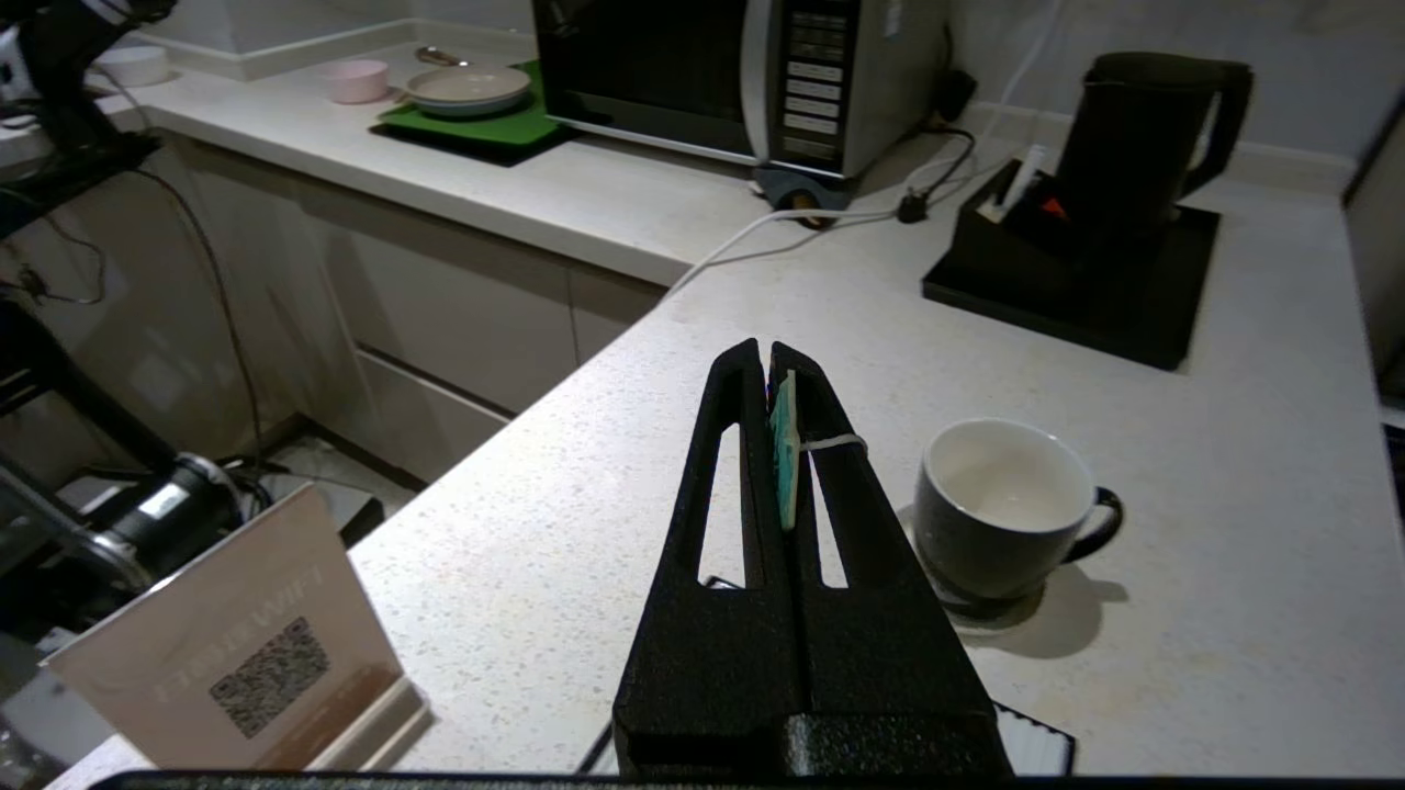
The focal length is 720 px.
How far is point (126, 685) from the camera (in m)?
0.25
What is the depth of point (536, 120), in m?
1.09
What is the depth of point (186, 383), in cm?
150.2
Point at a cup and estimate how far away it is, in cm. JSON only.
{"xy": [1007, 503], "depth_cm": 43.5}
